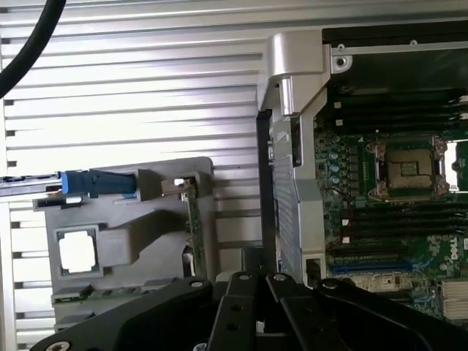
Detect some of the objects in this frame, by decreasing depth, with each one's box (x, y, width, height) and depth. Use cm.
1. green motherboard: [314, 91, 154, 234]; 34.1 cm
2. blue handled tool: [0, 170, 137, 28]; 23.8 cm

